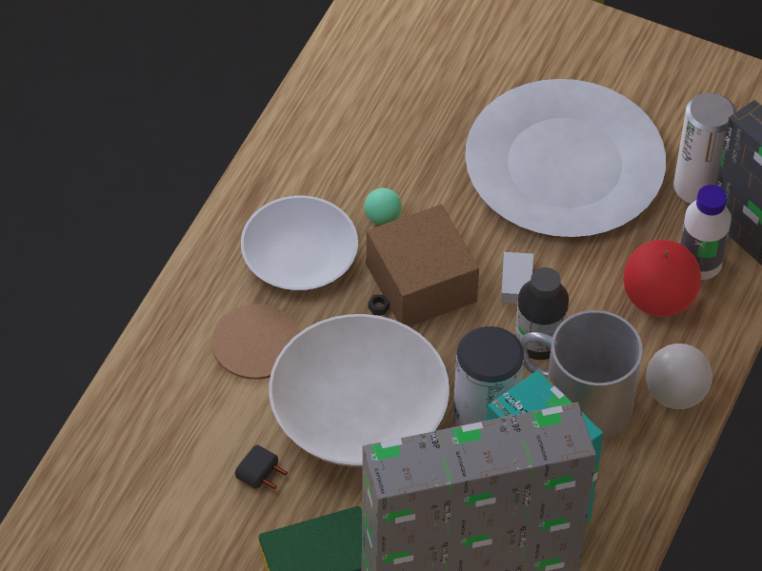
Let me check the distance from the plate seen at (565, 157) to the bowl seen at (299, 243). Answer in m. -> 0.31
what depth is the surface at (499, 364) at
Answer in m. -> 2.54
Find the real distance, not the image one, between the block seen at (515, 275) and the bottle seen at (708, 229). Answer in m. -> 0.21
What is the depth value of the surface at (406, 317), in m? -> 2.69
